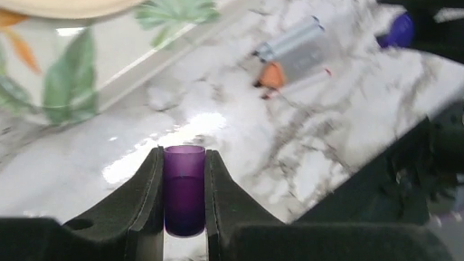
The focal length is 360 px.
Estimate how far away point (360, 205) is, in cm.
38.6
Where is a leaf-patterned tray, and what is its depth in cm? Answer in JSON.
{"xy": [54, 71], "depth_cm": 22.2}
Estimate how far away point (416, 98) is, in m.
0.448
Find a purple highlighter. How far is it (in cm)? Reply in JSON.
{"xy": [184, 173], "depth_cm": 11.6}
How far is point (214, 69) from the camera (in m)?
0.289
